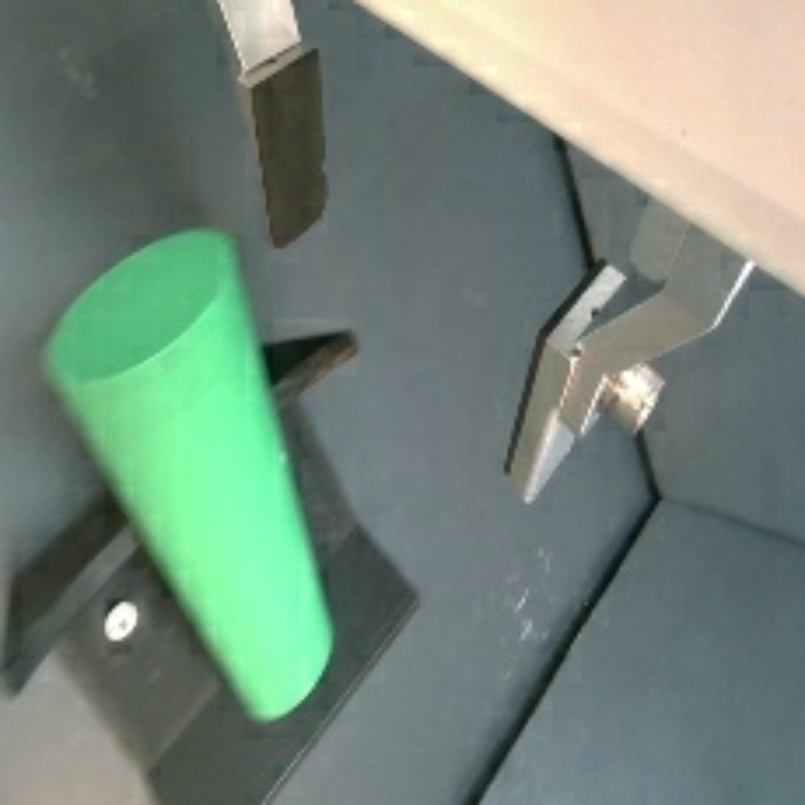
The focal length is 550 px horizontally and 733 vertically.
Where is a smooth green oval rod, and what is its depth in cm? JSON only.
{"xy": [159, 365], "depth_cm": 11.0}
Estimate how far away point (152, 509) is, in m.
0.13
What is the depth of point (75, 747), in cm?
20.8
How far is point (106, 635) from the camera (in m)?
0.20
